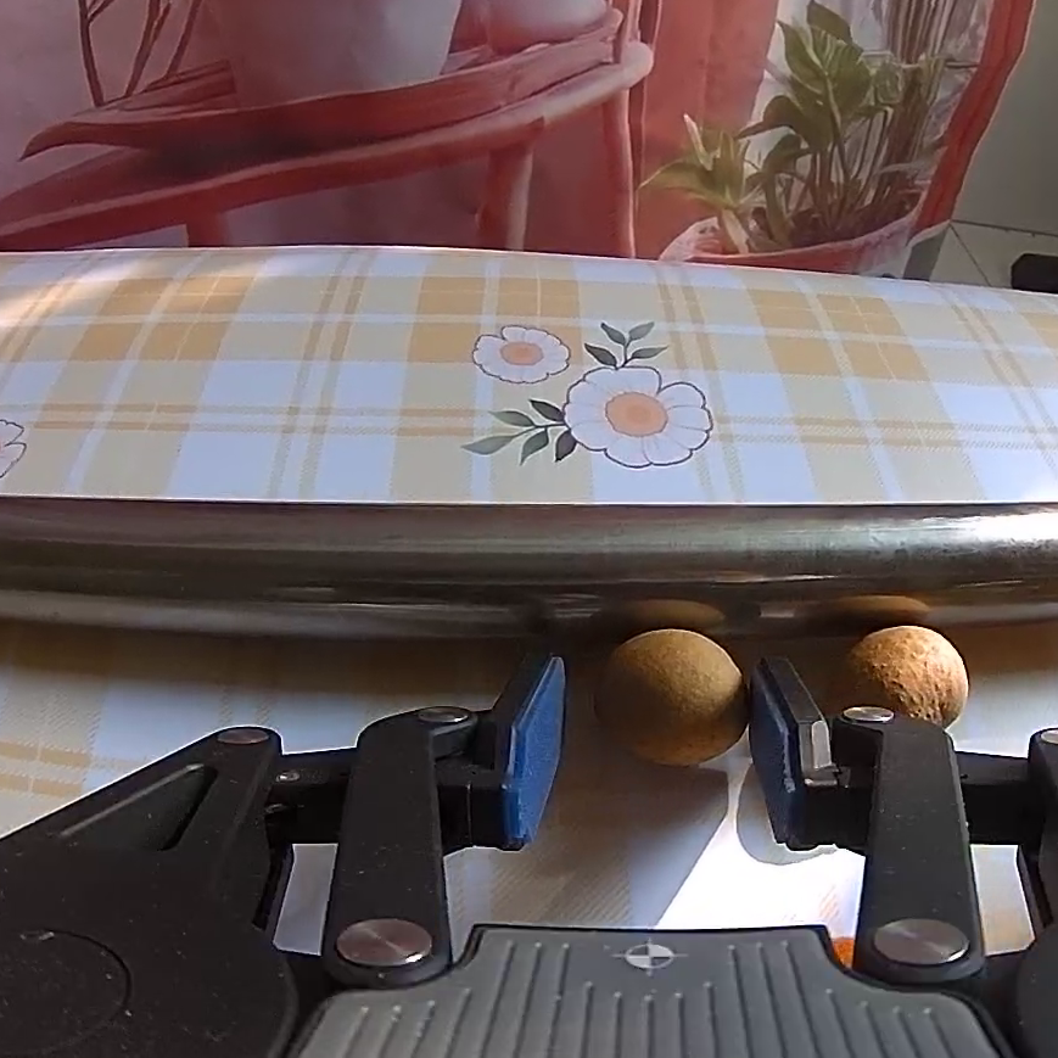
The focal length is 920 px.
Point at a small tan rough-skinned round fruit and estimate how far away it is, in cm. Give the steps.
Position in the image: (671, 698)
Edges: (670, 628), (670, 765)
Size in pixels = 765 - 628 = 137 px
Physical size ≈ 2.5 cm
Distance = focal length · physical size / size in pixels = 920 · 2.5 / 137 = 16.8 cm
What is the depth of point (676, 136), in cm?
61.6
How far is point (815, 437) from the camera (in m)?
0.243
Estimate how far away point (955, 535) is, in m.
0.183
